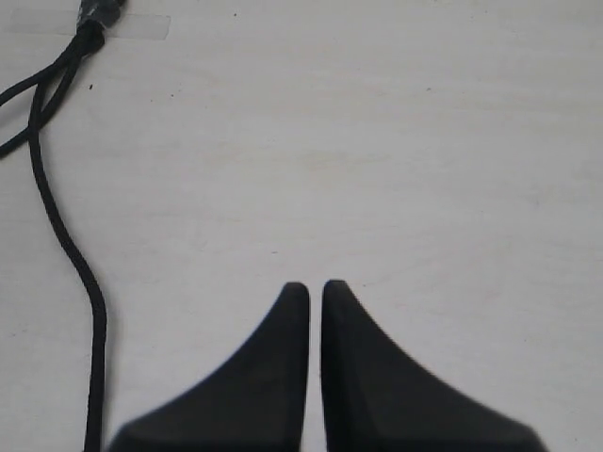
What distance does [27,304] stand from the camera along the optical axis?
0.276 meters

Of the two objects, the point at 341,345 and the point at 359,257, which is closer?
the point at 341,345

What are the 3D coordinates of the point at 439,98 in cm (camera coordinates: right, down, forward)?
(10.9, -8.6, 36.6)

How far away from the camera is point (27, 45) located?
0.399 meters

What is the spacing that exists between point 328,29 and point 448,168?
17.3 centimetres

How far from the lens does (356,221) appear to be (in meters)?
0.306

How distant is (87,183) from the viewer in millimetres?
323

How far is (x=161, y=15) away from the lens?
421 millimetres

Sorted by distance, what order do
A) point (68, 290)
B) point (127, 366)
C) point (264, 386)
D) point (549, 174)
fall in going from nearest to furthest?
point (264, 386), point (127, 366), point (68, 290), point (549, 174)

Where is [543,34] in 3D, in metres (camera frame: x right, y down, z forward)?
(0.211, -0.151, 0.407)

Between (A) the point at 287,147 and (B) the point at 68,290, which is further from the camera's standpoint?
(A) the point at 287,147

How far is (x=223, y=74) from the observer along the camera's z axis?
0.381m

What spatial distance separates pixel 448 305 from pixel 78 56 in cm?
33.8

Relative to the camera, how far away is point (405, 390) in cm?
6.7

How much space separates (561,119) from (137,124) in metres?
0.320

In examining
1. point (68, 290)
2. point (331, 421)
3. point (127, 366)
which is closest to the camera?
point (331, 421)

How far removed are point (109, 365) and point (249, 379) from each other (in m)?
0.220

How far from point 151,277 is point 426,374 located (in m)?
0.240

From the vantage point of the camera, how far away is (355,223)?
0.305 metres

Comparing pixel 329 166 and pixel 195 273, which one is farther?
pixel 329 166

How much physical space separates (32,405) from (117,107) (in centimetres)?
21.4

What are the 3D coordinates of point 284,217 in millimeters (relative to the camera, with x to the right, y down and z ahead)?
(-11, 7, 308)

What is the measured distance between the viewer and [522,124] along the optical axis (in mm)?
351
